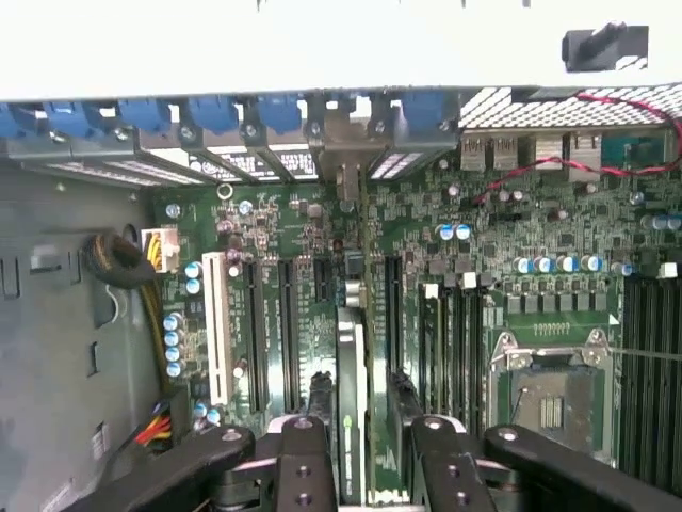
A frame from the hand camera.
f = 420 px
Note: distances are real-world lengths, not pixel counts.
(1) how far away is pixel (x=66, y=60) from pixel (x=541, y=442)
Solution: Somewhere around 13.6 centimeters.
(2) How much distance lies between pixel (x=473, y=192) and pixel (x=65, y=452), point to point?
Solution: It's about 23.5 centimeters.
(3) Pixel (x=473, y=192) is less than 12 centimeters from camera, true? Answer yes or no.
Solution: No.
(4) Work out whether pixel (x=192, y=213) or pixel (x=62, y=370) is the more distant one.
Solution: That's pixel (x=192, y=213).
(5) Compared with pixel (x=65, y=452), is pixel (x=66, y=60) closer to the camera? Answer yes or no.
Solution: Yes.
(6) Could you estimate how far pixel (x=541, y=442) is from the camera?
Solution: 9.5 centimeters.
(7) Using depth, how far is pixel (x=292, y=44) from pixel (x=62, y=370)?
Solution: About 15.7 centimeters, straight-line.
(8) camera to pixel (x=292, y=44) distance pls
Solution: Pixel (x=292, y=44) sits about 9.1 centimeters away.
